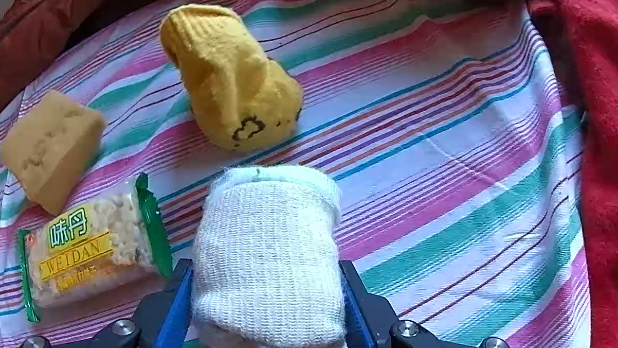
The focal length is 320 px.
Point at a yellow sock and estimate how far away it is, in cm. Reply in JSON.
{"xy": [232, 79], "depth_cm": 12.9}
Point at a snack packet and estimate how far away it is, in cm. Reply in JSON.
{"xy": [92, 255], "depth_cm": 14.5}
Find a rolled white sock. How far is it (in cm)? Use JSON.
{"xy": [268, 264], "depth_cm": 9.6}
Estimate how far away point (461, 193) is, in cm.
13.4
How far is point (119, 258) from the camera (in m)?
0.143
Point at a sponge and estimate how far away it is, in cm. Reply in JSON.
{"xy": [52, 149], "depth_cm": 16.4}
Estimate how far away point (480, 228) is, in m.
0.125
